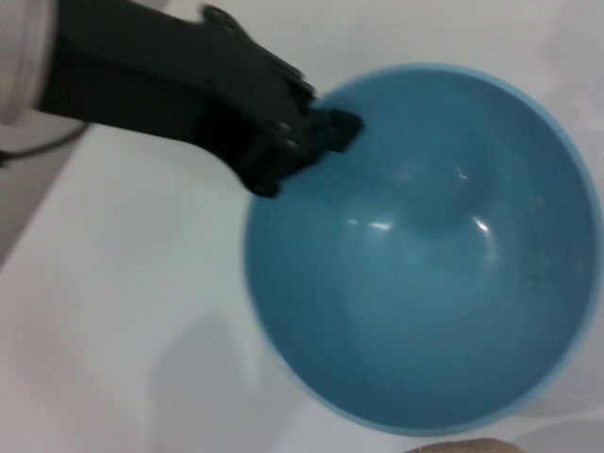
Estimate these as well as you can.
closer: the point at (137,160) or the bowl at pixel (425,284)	the bowl at pixel (425,284)
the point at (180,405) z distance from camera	41.7 cm
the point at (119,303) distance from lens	50.5 cm
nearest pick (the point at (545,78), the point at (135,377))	the point at (545,78)
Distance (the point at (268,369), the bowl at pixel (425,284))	12.1 cm
